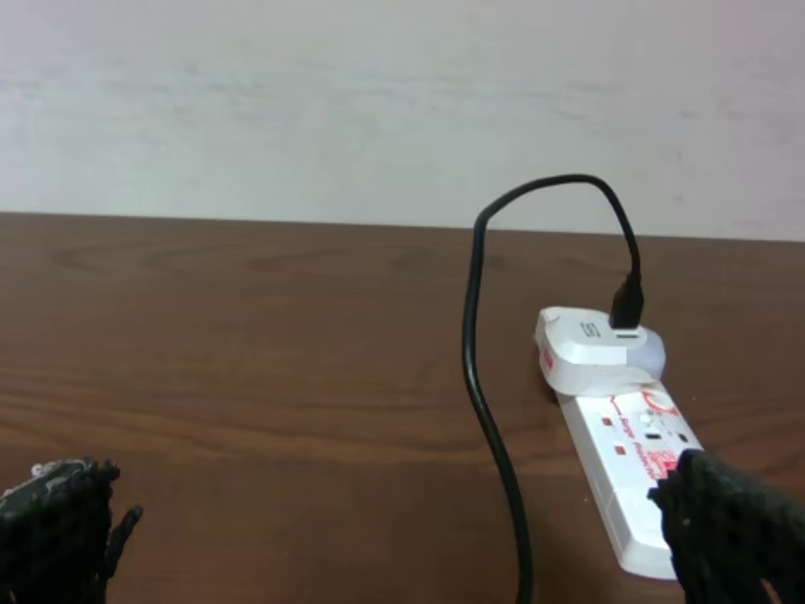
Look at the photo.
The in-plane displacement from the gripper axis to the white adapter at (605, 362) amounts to 13 cm right and 9 cm down.
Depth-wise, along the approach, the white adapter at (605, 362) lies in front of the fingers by 21 cm.
